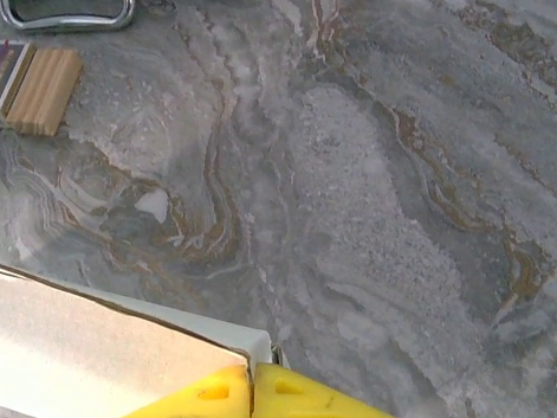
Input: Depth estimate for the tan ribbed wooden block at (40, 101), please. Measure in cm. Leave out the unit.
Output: 29.5
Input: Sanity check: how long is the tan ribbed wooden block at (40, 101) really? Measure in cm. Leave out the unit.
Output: 6.3
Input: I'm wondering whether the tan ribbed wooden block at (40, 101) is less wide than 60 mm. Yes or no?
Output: Yes.
